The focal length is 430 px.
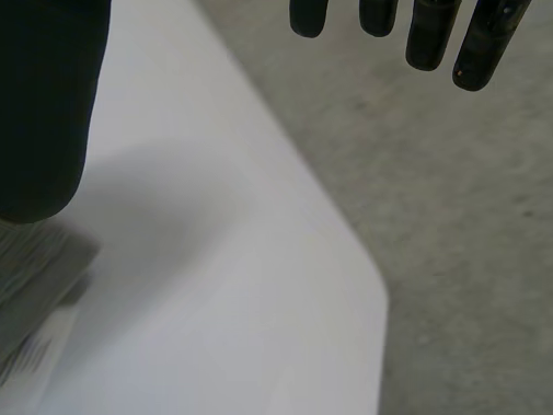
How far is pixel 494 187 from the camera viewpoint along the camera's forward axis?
1.753 ft

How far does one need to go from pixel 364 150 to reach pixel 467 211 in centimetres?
15.7

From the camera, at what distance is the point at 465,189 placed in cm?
54.7

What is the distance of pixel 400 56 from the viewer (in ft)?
1.665

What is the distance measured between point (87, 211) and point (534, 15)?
489mm

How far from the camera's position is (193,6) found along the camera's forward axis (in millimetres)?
541

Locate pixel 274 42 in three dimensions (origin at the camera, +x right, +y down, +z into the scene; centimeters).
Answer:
(-0.3, -21.3, 54.5)

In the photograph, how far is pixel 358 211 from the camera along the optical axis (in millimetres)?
603

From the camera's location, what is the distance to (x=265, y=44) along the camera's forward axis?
0.549 meters

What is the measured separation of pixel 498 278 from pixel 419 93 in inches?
10.91

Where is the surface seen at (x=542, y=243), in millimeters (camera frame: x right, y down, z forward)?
(344, 47, 544)

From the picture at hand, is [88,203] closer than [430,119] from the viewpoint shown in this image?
Yes

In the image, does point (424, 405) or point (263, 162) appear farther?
point (424, 405)

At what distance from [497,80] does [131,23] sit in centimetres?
41.0

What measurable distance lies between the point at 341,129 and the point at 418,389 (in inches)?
17.50

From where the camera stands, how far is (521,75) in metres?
0.476

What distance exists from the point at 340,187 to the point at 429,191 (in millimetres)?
120

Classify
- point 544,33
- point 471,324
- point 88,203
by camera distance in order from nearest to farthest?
point 88,203 → point 544,33 → point 471,324

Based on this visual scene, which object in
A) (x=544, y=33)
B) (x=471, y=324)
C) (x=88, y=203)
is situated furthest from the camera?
(x=471, y=324)

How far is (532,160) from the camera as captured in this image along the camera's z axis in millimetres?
508

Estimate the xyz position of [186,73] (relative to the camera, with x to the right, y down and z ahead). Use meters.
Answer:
(-0.098, -0.146, 0.468)

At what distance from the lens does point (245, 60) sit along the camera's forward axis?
56.3cm
